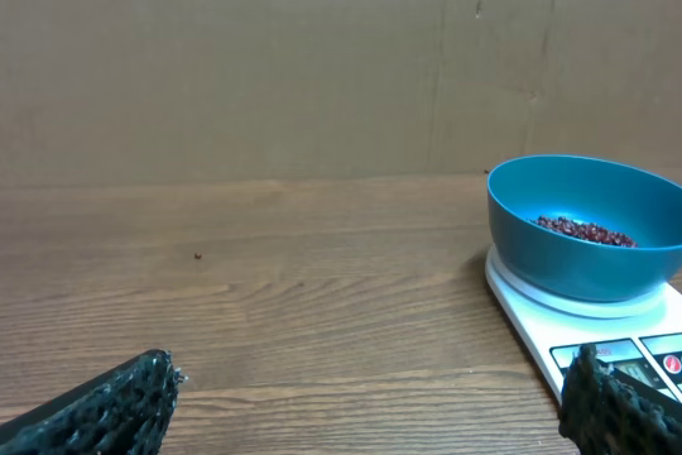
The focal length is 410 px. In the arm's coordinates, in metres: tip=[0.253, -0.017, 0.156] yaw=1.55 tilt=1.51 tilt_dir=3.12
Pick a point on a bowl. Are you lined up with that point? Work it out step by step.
Bowl: at (577, 273)
Going straight down, the gripper lands: below the image
Gap right in the image ≈ 0.145 m
Gap up in the image ≈ 0.169 m
Image right, in the arm's axes = (cos(yaw), sin(yaw)) = (cos(1.55), sin(1.55)) = (0.021, 1.000)
Image up, in the arm's axes = (-sin(yaw), cos(yaw)) = (-1.000, 0.021)
Move = gap right × image right + gap up × image up = 0.145 × (0.021, 1.000) + 0.169 × (-1.000, 0.021) = (-0.166, 0.149) m
New position = tip + move = (0.253, -0.017) + (-0.166, 0.149) = (0.087, 0.132) m
Distance to move = √((-0.166)² + 0.149²) = 0.223 m
Lined up (within 0.02 m)? 0.223 ≥ 0.02, so no
